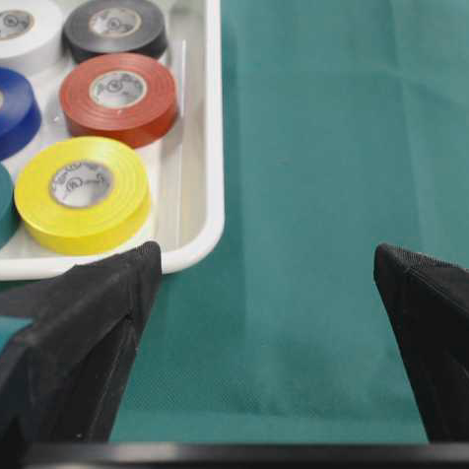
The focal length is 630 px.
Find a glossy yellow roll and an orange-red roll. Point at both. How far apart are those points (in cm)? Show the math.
Glossy yellow roll: pixel (82, 191), depth: about 37.9 cm
Orange-red roll: pixel (117, 96), depth: about 42.9 cm
Difference across the image: about 6.9 cm
Depth difference = 42.9 - 37.9 = 5.0 cm
Straight-line distance = sqrt(difference across the image^2 + depth difference^2) = sqrt(6.9^2 + 5.0^2) = 8.5 cm
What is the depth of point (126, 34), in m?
0.439
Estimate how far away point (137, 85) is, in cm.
41.9
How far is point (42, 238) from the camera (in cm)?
34.5
